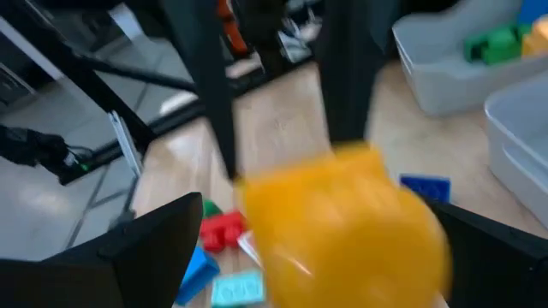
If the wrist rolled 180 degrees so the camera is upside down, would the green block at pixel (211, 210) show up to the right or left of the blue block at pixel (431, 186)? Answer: right
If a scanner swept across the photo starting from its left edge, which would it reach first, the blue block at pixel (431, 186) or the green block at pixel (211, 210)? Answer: the green block
